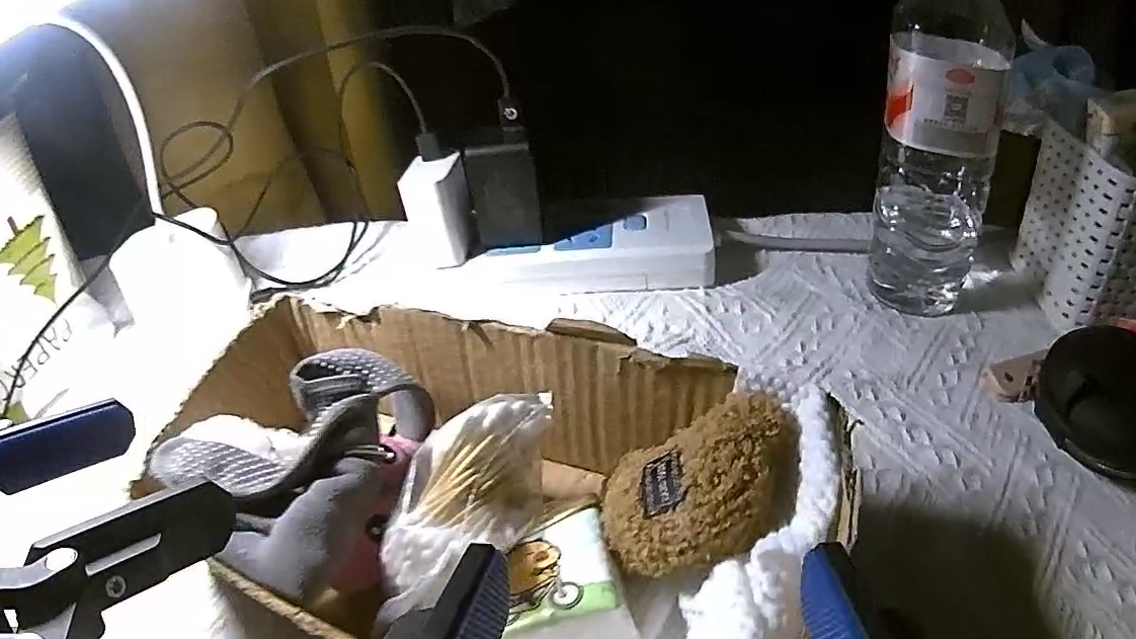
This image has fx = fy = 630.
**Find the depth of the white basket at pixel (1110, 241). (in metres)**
Around 0.271 metres.

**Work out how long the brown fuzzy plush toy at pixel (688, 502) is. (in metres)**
Roughly 0.070 metres at its longest.

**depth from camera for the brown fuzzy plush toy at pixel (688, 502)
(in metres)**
0.188 metres, roughly.

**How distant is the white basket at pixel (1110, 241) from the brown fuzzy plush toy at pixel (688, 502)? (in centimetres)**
That's roughly 28.1 centimetres.

